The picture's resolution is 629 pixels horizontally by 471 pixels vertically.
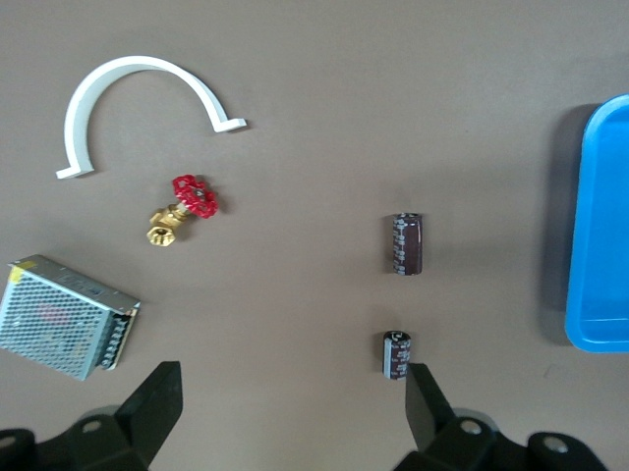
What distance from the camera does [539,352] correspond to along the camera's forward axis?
442mm

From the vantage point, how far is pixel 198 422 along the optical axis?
0.47 m

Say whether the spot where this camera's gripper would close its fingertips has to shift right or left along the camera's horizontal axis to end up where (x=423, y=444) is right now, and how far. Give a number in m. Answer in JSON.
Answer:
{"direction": "right", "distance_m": 0.035}

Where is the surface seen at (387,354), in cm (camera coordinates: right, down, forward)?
(7.7, 12.7, 42.1)

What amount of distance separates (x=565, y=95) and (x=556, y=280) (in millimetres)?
196

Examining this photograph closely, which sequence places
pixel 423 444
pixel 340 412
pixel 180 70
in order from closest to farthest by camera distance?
pixel 423 444 < pixel 180 70 < pixel 340 412

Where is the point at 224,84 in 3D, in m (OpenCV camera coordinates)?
(-0.095, -0.158, 0.386)

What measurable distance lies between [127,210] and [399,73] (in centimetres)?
32.3

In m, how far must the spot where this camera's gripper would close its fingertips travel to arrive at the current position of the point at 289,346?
0.29

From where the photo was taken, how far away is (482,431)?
0.334 ft

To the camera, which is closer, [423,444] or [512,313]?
[423,444]

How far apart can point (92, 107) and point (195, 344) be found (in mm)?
283

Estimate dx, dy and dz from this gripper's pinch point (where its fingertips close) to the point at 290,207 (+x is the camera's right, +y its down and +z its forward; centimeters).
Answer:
(-1.9, -9.7, 24.8)

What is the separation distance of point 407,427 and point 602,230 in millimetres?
319

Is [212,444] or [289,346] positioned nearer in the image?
[289,346]

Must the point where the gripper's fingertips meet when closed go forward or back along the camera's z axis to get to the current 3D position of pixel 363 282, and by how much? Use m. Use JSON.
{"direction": "forward", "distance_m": 0.265}

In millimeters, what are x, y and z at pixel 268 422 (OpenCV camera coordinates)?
(-61, 228, 472)

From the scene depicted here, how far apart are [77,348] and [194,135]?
27.0cm

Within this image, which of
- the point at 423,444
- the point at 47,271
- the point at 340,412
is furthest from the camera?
the point at 340,412

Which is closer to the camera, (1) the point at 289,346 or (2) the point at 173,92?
(2) the point at 173,92

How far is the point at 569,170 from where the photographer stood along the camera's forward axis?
15.60 inches

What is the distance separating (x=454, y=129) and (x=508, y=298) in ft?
0.66

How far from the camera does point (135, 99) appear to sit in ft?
1.28

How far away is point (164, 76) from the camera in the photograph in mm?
385

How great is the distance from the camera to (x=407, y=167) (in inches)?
15.74

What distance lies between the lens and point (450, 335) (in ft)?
1.44

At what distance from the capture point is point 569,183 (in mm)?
399
